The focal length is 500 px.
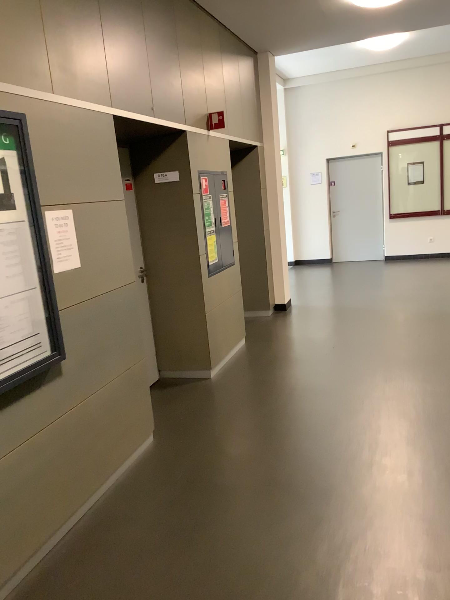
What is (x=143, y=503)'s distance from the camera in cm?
263

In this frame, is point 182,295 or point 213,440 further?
point 182,295

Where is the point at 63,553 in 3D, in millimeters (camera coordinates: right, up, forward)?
(-747, -1208, 2316)

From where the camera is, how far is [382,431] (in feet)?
10.3

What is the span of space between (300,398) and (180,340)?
118cm

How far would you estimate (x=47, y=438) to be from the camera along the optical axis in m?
2.34

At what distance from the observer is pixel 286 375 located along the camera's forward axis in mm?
4258

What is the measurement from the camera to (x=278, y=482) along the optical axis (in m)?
2.70

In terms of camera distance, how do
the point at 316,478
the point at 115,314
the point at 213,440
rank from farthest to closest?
1. the point at 213,440
2. the point at 115,314
3. the point at 316,478

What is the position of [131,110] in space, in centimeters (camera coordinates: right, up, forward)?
(-58, 115, 312)

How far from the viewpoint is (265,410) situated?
11.9 feet

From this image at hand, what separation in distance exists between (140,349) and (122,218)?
2.80 ft

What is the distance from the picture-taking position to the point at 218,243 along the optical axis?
4.72 meters

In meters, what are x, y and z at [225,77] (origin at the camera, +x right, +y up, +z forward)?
(0.01, 2.14, 4.94)

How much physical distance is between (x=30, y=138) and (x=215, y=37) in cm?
305

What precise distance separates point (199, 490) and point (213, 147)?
305 cm

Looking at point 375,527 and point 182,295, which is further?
point 182,295

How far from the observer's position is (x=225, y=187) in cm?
492

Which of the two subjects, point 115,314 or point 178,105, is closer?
point 115,314

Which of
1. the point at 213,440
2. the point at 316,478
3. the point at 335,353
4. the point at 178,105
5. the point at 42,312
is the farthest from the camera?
the point at 335,353

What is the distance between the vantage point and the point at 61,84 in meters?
2.48

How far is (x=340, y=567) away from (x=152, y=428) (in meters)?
1.67

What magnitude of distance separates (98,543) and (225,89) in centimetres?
417
